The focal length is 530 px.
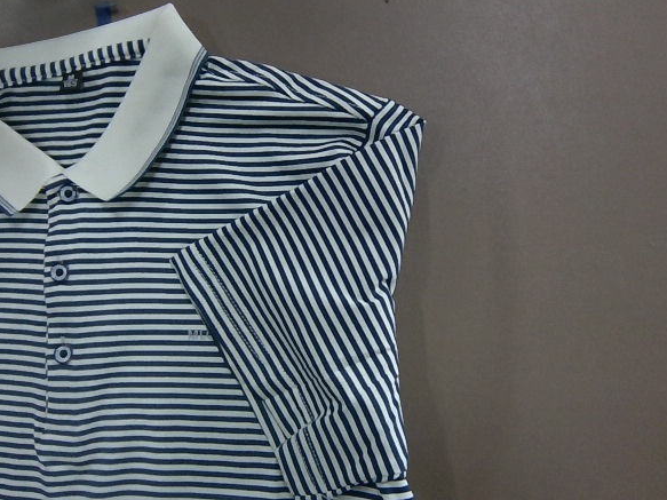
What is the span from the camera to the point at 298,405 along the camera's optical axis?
0.984 feet

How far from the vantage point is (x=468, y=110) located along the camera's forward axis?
1.023ft

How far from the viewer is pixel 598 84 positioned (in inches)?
11.88

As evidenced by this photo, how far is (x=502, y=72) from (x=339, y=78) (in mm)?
98

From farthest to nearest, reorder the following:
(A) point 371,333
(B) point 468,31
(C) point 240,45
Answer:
1. (C) point 240,45
2. (B) point 468,31
3. (A) point 371,333

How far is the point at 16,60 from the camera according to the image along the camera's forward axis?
0.347 m

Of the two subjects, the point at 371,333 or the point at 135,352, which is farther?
the point at 135,352

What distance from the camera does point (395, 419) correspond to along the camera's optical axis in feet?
0.915

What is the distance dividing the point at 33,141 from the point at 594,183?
34.9 cm

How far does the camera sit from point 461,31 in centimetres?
31.7

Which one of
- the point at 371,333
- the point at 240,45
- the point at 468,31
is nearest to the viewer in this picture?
the point at 371,333

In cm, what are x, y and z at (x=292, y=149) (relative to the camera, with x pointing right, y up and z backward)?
(-2.5, 6.1, -32.1)

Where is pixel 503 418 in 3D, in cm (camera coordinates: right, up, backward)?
(9.4, -9.3, -28.9)

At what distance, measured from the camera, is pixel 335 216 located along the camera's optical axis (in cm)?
30.7

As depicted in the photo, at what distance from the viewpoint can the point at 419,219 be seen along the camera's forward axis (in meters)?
0.310

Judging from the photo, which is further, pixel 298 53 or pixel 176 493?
pixel 298 53

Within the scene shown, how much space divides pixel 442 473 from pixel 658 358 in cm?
13.3

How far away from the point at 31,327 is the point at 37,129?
0.422 feet

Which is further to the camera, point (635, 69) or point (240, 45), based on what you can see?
point (240, 45)

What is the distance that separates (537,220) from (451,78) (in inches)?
3.88

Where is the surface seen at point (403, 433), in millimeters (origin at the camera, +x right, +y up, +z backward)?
(37, -98, -282)

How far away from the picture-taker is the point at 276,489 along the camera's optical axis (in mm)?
298

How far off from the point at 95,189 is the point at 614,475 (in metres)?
0.341
